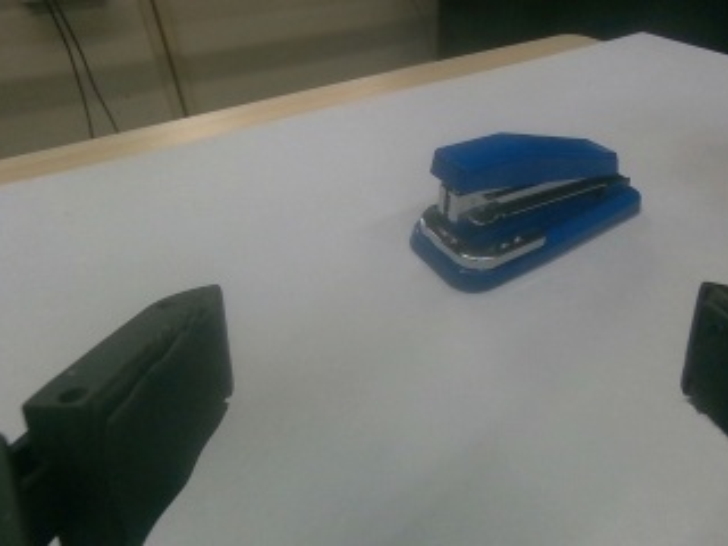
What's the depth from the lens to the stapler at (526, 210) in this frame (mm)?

241

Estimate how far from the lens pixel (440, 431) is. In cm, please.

17.8

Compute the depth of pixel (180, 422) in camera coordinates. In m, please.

0.075

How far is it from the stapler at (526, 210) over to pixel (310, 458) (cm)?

15.4

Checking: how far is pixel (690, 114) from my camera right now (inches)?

14.6

